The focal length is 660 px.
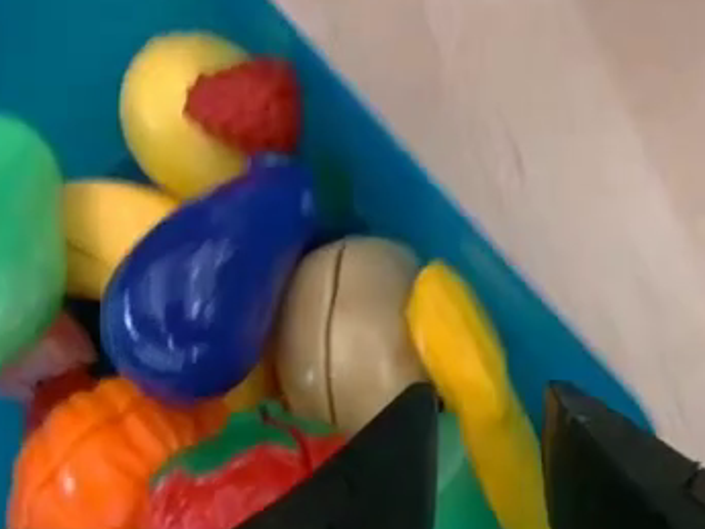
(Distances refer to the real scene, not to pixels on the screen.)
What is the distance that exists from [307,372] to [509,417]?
44mm

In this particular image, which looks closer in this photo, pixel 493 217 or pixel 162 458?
pixel 162 458

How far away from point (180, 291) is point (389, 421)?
0.06 meters

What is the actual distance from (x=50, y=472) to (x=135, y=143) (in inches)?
3.35

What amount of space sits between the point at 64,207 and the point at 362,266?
0.08 meters

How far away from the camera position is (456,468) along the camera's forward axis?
125mm

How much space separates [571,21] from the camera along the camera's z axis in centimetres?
20.4

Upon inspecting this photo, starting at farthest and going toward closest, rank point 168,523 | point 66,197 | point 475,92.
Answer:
point 475,92 > point 66,197 > point 168,523

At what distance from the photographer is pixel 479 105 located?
0.20 m

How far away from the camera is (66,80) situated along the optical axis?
0.614 feet

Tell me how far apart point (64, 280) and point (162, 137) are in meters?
0.04

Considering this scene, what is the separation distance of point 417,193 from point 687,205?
0.09 m

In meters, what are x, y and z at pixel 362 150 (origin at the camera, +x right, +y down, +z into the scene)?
(0.003, -0.025, 0.147)

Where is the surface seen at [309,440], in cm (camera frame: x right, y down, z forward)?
(-0.7, 3.2, 12.0)

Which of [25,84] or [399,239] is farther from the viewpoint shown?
[25,84]

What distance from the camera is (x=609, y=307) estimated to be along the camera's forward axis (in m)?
0.17

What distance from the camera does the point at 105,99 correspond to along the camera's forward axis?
194 mm

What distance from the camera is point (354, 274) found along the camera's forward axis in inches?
5.74

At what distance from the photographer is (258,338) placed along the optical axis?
0.14 metres

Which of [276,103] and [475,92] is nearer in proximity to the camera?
[276,103]

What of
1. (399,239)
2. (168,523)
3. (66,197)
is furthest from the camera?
(66,197)

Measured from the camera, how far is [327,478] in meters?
0.07

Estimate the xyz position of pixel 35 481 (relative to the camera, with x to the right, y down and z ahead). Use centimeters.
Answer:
(-6.2, 4.3, 13.7)
